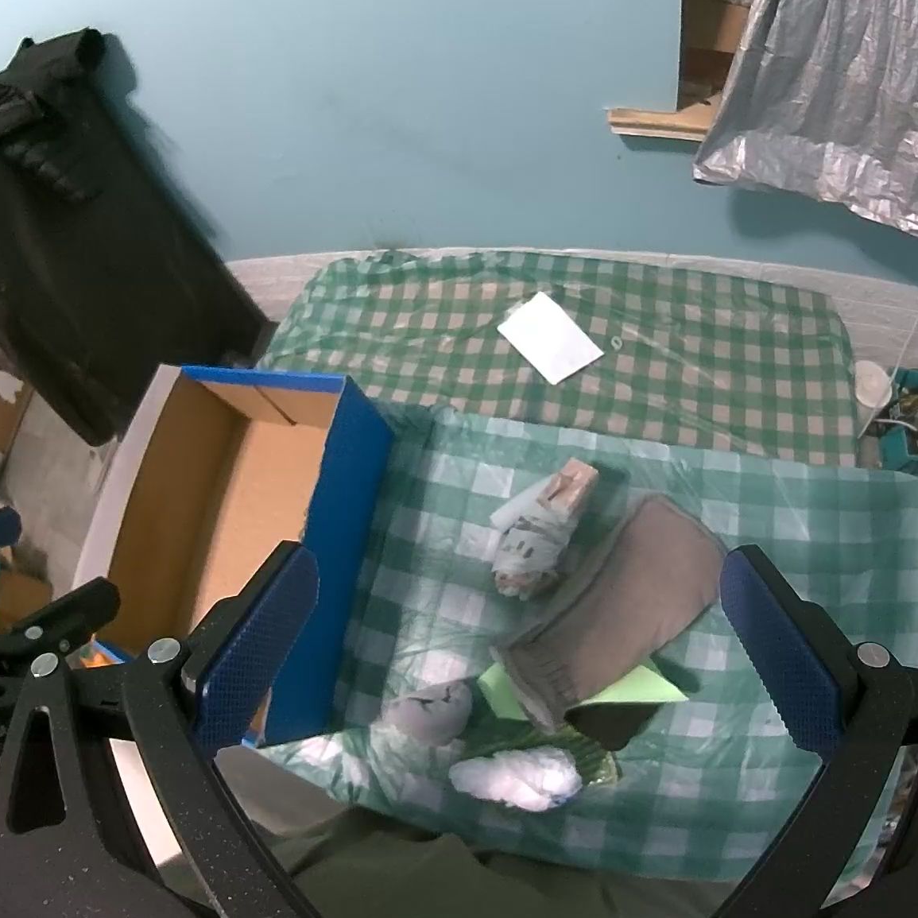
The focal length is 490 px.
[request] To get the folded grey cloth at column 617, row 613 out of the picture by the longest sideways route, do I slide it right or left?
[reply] Left
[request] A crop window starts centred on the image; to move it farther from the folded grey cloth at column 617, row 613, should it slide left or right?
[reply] Left
